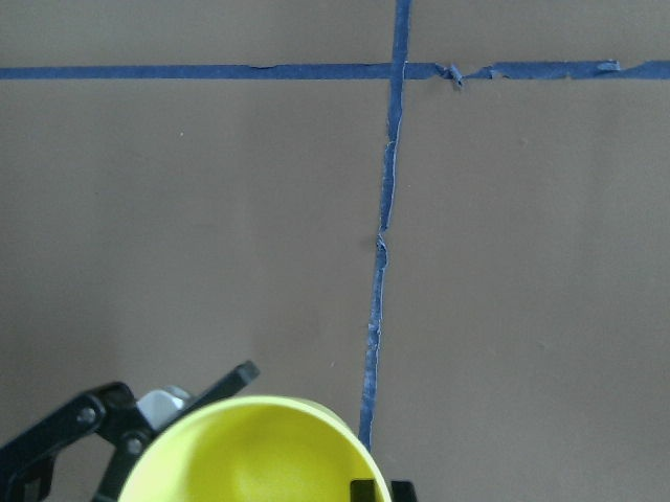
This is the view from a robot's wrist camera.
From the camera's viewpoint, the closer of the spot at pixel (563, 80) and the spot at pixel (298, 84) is the spot at pixel (563, 80).
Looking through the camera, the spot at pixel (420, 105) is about 310 millimetres away.
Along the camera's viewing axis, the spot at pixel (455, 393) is 325 millimetres out.
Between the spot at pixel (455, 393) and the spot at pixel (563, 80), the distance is 207 millimetres.
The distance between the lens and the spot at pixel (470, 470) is 328 millimetres.
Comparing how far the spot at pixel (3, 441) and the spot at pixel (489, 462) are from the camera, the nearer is the spot at pixel (489, 462).
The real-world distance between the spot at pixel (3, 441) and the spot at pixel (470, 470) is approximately 456 millimetres.
